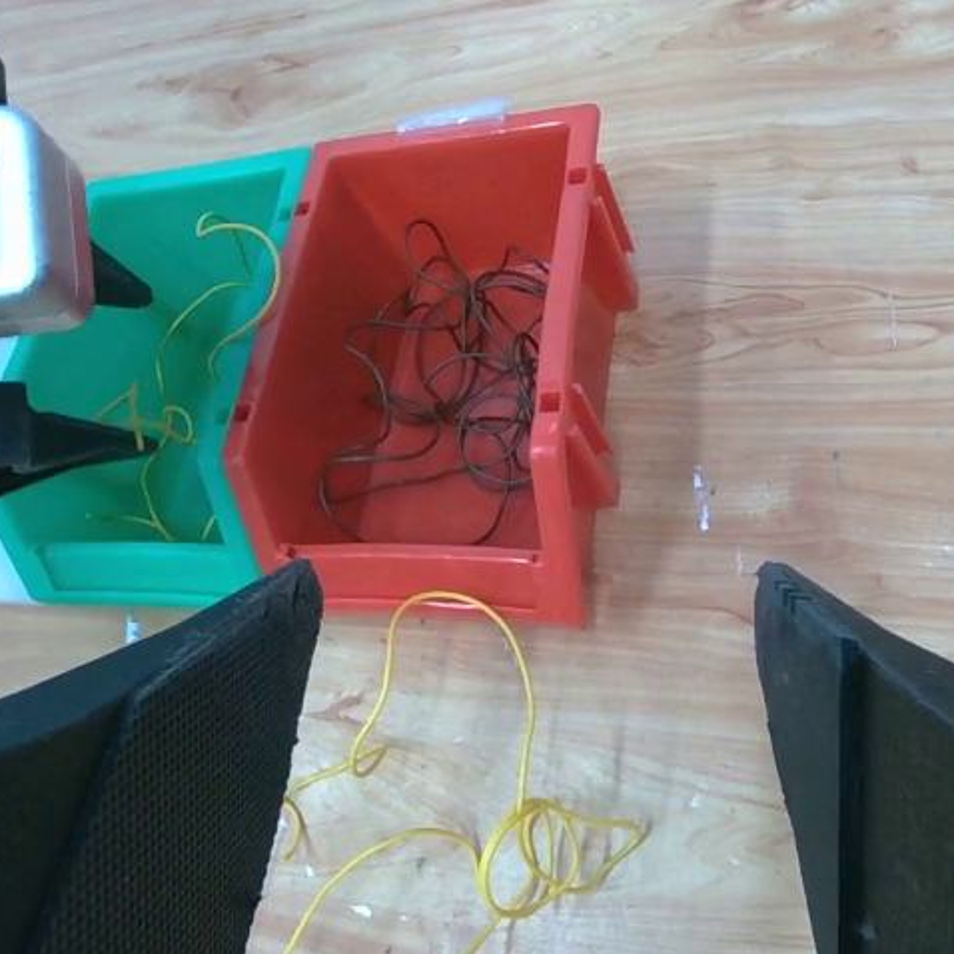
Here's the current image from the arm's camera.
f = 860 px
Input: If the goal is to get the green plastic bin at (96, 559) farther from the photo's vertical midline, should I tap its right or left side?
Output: right
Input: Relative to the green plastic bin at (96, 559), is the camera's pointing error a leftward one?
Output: no
